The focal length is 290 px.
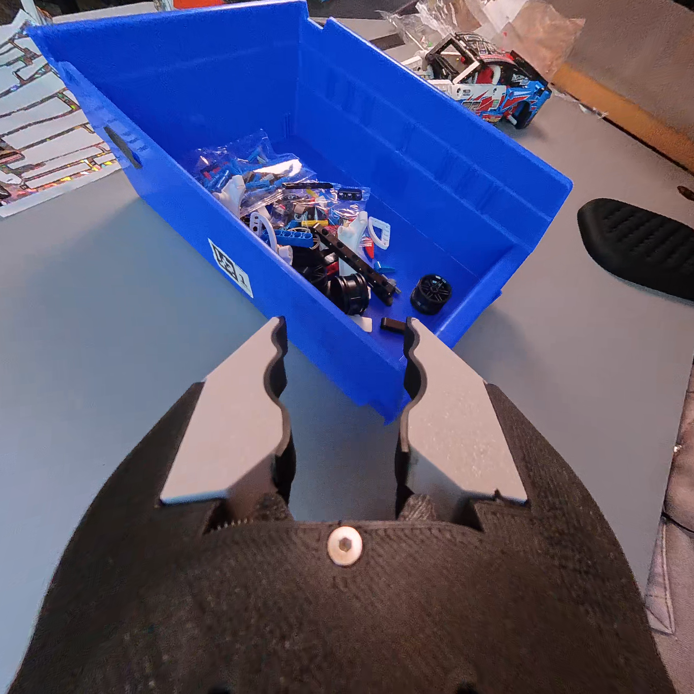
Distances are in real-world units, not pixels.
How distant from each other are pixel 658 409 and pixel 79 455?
454 mm

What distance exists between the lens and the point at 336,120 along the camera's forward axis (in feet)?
0.96

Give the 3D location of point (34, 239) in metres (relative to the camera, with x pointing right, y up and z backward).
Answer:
(-0.233, 0.080, -0.218)

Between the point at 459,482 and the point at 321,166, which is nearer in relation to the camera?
the point at 459,482

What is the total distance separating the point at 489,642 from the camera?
4.0 centimetres

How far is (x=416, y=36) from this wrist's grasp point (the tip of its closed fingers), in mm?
623

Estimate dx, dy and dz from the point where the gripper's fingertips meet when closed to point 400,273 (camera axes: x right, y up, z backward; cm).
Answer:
(5.1, 5.6, -12.3)

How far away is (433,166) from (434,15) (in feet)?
1.54

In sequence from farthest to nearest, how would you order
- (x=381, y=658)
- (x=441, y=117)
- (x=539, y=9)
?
(x=539, y=9), (x=441, y=117), (x=381, y=658)

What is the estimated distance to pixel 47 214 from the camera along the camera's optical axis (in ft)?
0.75

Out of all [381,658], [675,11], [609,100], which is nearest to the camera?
[381,658]

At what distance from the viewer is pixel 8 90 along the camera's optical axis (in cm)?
27.1

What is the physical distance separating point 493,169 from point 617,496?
27.3 centimetres

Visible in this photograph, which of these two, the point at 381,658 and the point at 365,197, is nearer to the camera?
the point at 381,658

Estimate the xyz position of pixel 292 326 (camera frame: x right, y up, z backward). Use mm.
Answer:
(-35, 13, -189)

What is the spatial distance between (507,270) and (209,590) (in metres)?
0.26

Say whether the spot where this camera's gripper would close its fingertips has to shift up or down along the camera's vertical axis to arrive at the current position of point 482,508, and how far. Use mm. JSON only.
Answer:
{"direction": "down", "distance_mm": 48}

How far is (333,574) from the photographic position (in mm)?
47

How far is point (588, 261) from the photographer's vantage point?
34.4cm

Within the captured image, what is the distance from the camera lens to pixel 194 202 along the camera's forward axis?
0.16m

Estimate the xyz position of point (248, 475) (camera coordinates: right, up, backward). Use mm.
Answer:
(-22, -29, -65)

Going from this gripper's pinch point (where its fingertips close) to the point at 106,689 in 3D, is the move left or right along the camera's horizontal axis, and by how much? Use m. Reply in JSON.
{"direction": "left", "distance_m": 0.030}

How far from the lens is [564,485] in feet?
0.21

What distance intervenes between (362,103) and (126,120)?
0.662 ft

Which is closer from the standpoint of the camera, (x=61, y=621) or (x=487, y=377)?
(x=61, y=621)

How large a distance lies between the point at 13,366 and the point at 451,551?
26.0cm

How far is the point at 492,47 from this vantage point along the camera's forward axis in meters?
0.38
